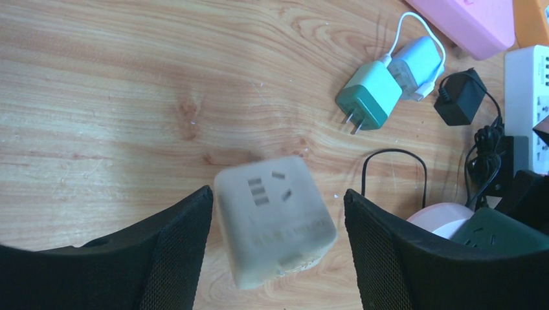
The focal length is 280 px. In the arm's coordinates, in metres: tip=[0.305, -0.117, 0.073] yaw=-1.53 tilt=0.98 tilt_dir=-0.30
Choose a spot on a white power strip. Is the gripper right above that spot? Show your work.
White power strip: at (527, 61)
Going straight down, the gripper lands at: (278, 192)
Offset right in the image ≈ 0.353 m
Offset up in the image ≈ 0.150 m
Image right, in the arm's axes = (cos(yaw), sin(yaw)) = (cos(-1.53), sin(-1.53)) = (0.041, -0.999)
Image up, in the arm's axes = (-sin(yaw), cos(yaw)) = (0.999, 0.041)
Move = offset right · image right + offset up · image up = 0.353 · (0.041, -0.999) + 0.150 · (0.999, 0.041) = (0.164, -0.346) m
New position = tip + move = (0.305, -0.117) + (0.164, -0.346) = (0.469, -0.463) m
Length of the move = √(0.164² + (-0.346)²) = 0.383 m
Lined up (within 0.02 m)? 0.383 ≥ 0.02, so no
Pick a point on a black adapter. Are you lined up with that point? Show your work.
Black adapter: at (462, 92)
Going straight down, the gripper lands at: (278, 192)
Offset right in the image ≈ 0.225 m
Offset up in the image ≈ 0.094 m
Image right, in the arm's axes = (cos(yaw), sin(yaw)) = (cos(-1.53), sin(-1.53)) = (0.041, -0.999)
Image up, in the arm's axes = (-sin(yaw), cos(yaw)) = (0.999, 0.041)
Move = offset right · image right + offset up · image up = 0.225 · (0.041, -0.999) + 0.094 · (0.999, 0.041) = (0.103, -0.221) m
New position = tip + move = (0.305, -0.117) + (0.103, -0.221) = (0.408, -0.338) m
Length of the move = √(0.103² + (-0.221)²) = 0.244 m
Lined up (within 0.02 m)? 0.244 ≥ 0.02, so no
